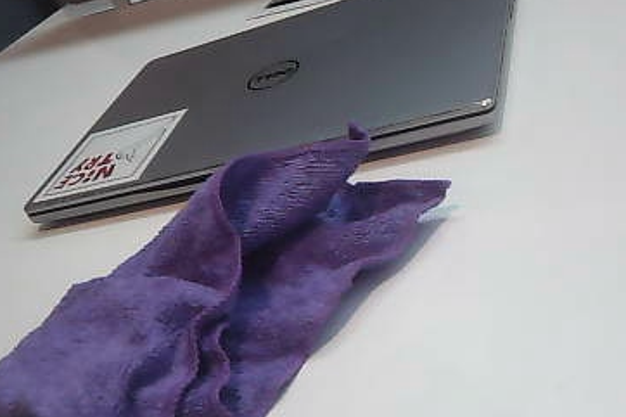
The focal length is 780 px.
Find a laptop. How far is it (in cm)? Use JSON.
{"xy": [402, 61], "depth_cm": 49.0}
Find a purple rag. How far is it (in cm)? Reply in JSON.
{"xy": [178, 346], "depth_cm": 32.1}
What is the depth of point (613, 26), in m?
0.459
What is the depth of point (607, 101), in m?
0.398
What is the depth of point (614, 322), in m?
0.280
